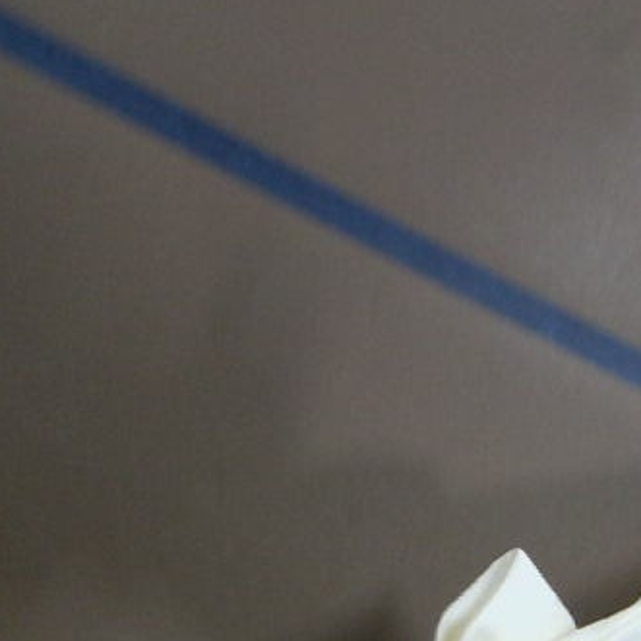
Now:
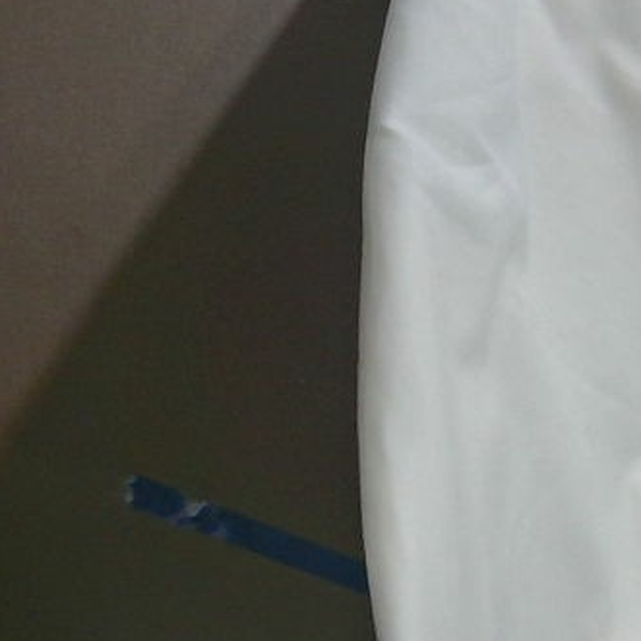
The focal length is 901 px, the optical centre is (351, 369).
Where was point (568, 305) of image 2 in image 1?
out of view
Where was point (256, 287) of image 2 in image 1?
out of view
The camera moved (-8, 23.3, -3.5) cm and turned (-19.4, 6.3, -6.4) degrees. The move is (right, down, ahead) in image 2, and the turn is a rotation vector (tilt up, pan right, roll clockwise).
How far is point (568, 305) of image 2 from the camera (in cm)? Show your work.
Same point in image 1: out of view, so can't triangulate
Depth by eye ≈ 29.7 cm
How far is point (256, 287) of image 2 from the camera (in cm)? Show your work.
Same point in image 1: out of view, so can't triangulate
Depth by eye ≈ 26.8 cm
